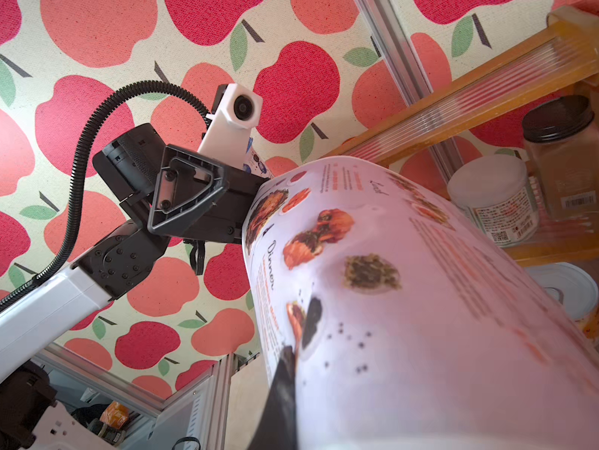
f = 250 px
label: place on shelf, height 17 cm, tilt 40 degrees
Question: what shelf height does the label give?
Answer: the label gives a shelf height of 17 cm.

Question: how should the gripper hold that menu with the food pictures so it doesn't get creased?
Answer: gently, by the edge

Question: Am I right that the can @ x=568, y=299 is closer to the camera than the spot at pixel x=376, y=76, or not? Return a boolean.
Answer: true

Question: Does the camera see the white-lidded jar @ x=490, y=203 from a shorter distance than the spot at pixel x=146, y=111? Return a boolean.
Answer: true

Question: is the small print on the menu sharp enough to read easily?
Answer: no, it's mostly blurry

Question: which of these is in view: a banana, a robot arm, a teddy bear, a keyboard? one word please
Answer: arm

